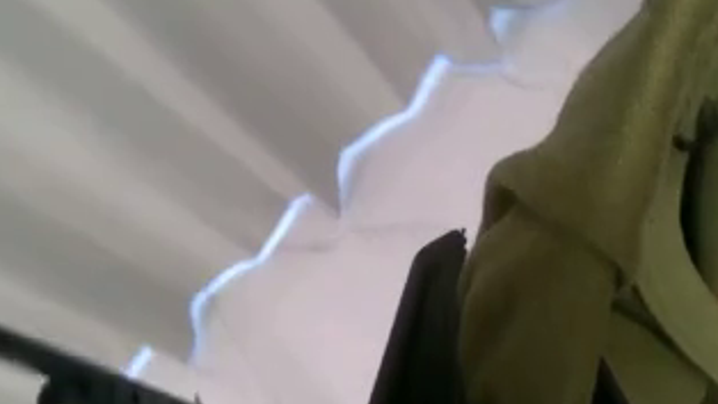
Behind point (115,62), at a greater camera distance, sits point (376,318), by 0.2 metres.
The direct distance between point (362,179) and point (261,106) works out to 0.3 metres.
Point (245,204) lies at roughly 1.4 metres from the camera.
